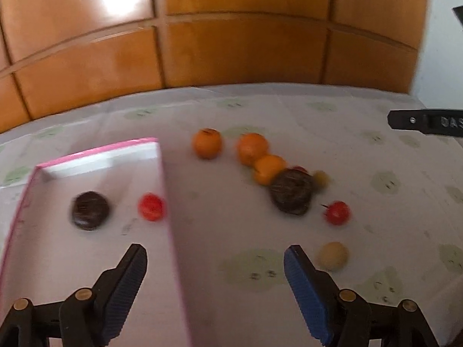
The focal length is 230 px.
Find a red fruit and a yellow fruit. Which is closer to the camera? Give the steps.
Red fruit: pixel (152, 210), depth ≈ 21.8 cm
Yellow fruit: pixel (270, 165), depth ≈ 25.9 cm
Compare the depths: 21.8 < 25.9
Answer: red fruit
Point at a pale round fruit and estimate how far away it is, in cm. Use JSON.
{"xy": [333, 254], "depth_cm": 18.0}
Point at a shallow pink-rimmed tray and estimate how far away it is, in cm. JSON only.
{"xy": [50, 258], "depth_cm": 19.7}
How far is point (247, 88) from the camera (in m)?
0.467
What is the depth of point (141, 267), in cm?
9.9
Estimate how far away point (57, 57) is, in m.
0.379
